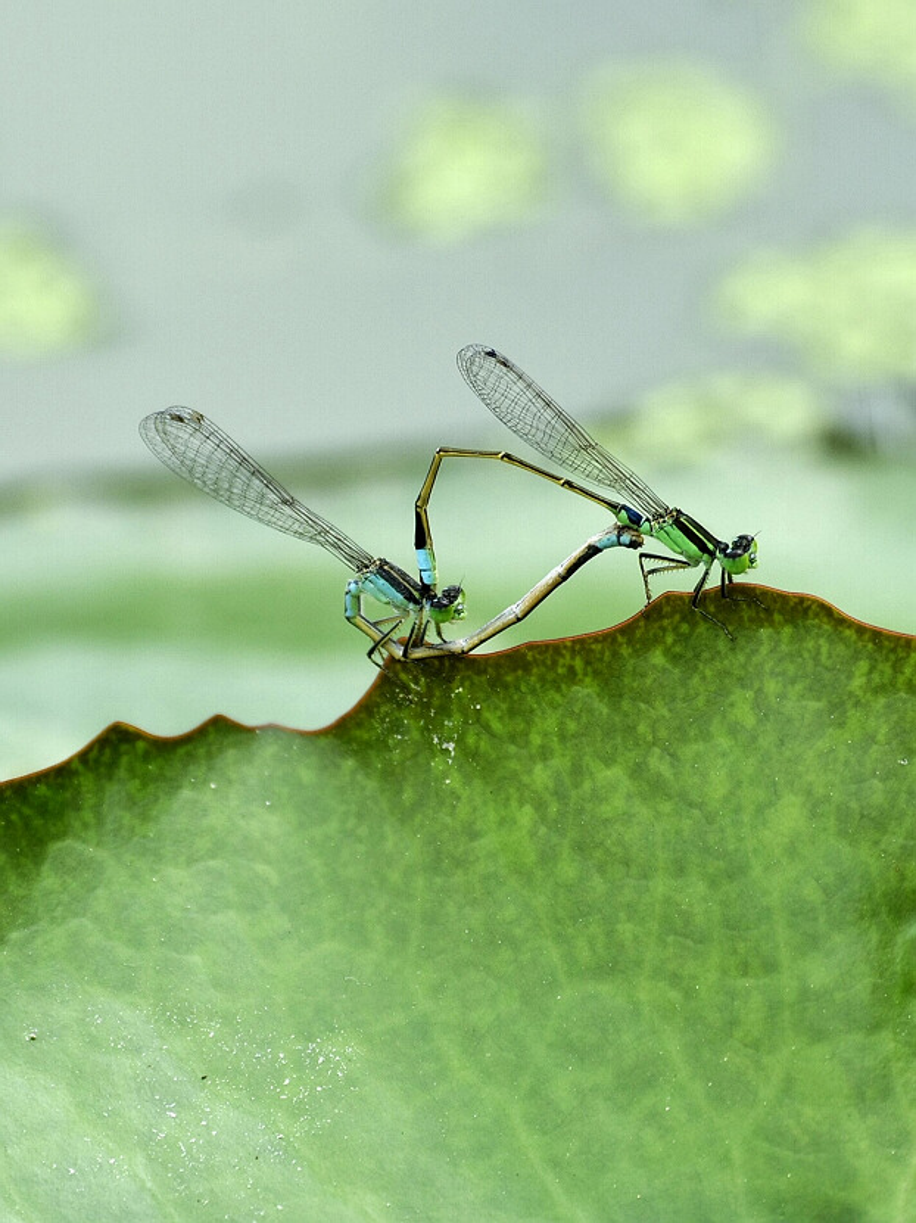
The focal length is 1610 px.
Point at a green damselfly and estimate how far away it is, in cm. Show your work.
Location: (595, 469)
Endpoints: (460, 369), (737, 575)
Apparent span = sqrt((737 - 460)**2 + (575 - 369)**2) = 345 px
Physical span ~ 2.1 cm
Depth = focal length * physical span / apparent span = 1610 * 2.1 / 345 = 9.8 cm
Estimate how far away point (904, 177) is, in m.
0.116
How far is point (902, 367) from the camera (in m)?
0.114
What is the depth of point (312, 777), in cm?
7.4
